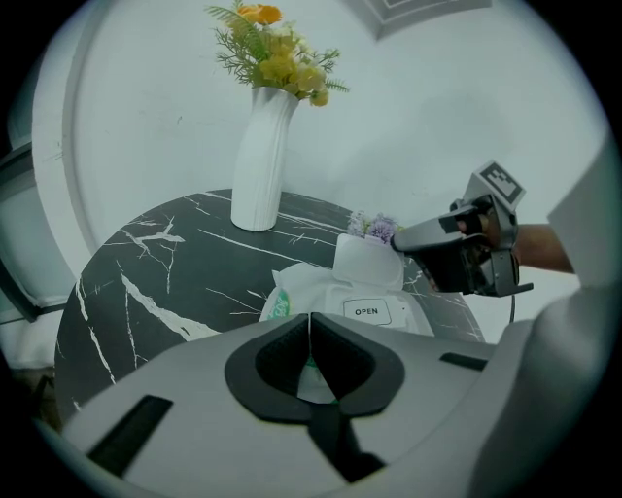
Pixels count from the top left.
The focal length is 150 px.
Estimate the distance between the camera and pixel (399,213). Measure in inches. A rough figure will do. 20 inches
Is pixel (261,223) less than 7.9 inches from the camera? True or false? False
In this picture, how far from the camera is pixel (255,293) (inches)? A rough figure will do. 6 inches
Tell me how far it is between pixel (399,213) and pixel (257,270). Measure in inches. A rough figure will do. 22 inches
I wonder if pixel (236,296) is further away from the camera than pixel (312,174). True or false? False
From where this photo was taken, how far away is pixel (247,165) (inches)? A rough figure will do. 8 inches
